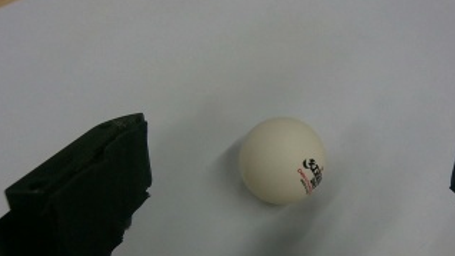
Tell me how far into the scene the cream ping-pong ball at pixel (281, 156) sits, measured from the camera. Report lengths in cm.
12.9 cm
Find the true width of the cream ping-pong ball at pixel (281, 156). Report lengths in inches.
1.5 in
